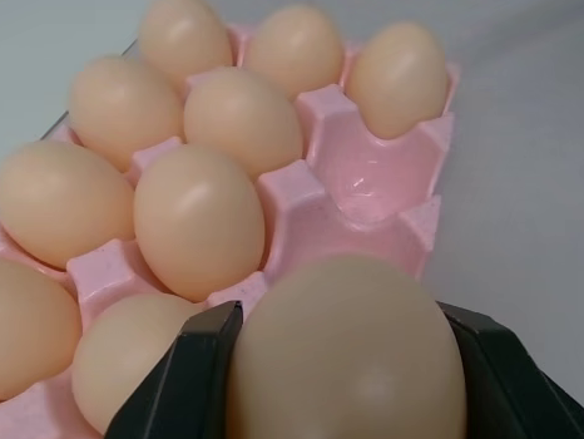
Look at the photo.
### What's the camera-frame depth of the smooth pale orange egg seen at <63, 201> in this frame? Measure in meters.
0.132 meters

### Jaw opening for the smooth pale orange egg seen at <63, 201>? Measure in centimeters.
3.4 centimeters

